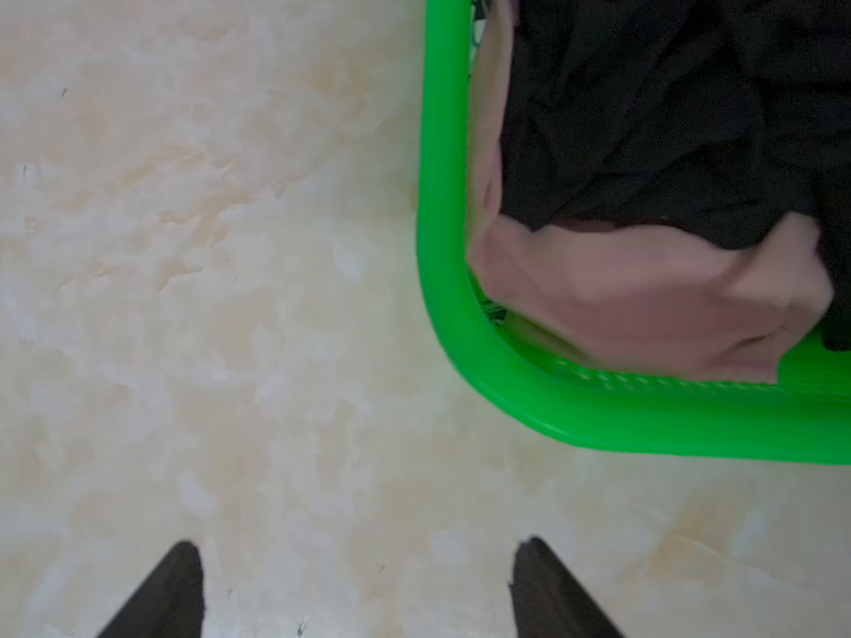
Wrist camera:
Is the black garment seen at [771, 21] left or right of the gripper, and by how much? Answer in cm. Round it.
right: 14 cm
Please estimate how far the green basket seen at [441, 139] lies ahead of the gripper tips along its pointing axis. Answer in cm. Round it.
12 cm
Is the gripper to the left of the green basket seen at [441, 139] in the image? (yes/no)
yes
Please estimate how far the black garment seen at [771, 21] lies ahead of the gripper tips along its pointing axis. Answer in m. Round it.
0.12 m
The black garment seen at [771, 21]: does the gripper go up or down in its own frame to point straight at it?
up
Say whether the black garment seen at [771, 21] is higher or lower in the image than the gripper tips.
higher
